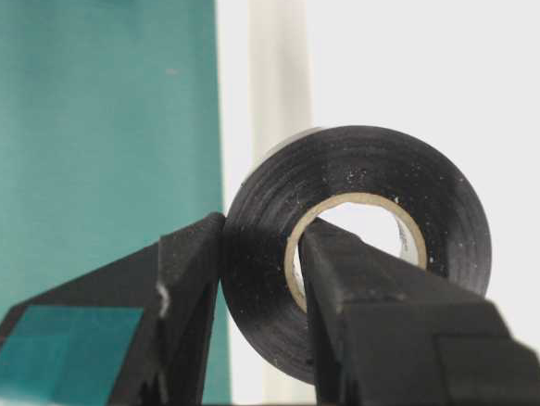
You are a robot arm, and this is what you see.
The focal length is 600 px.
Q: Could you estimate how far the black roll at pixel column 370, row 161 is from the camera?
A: 14.9 cm from the camera.
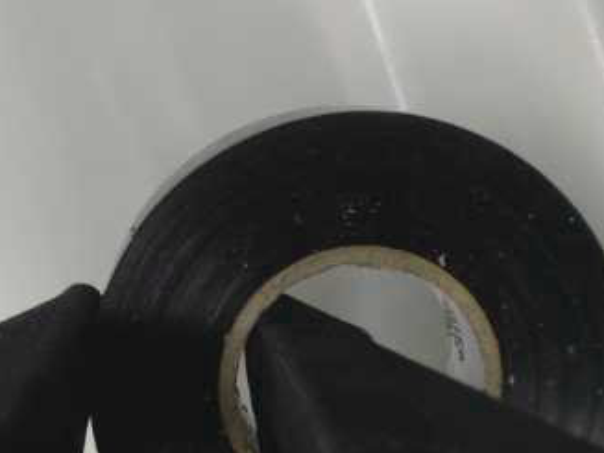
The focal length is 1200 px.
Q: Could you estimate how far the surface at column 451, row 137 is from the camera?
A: 14.9 cm from the camera.
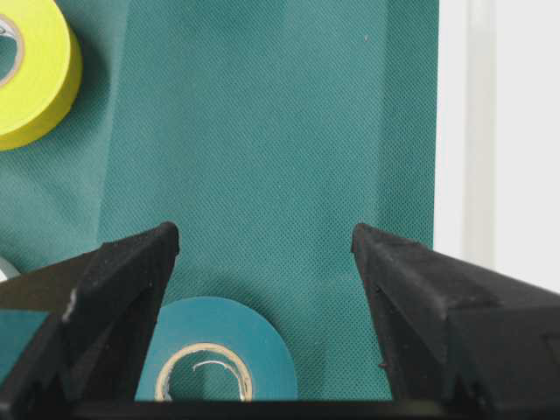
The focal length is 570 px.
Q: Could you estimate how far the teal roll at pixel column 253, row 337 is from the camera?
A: 22.1 cm from the camera.
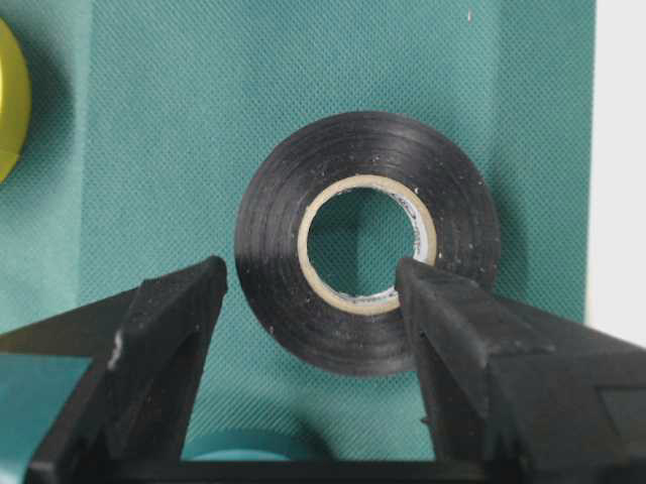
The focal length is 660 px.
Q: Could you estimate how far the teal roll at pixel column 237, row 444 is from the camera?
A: 17.7 cm from the camera.
